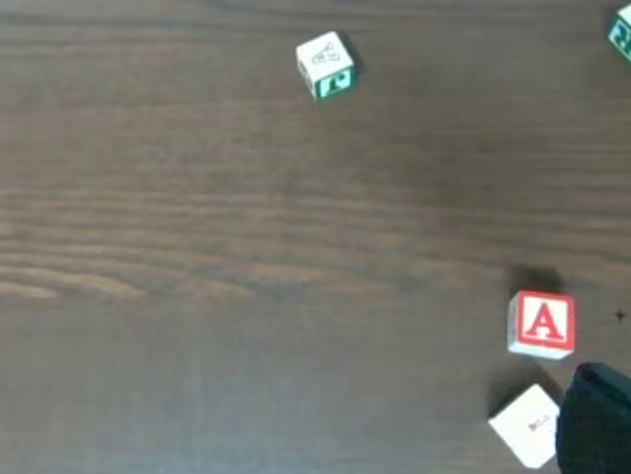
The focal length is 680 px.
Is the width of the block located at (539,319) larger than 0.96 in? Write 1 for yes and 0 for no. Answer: 1
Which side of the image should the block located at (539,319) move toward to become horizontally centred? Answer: Left.
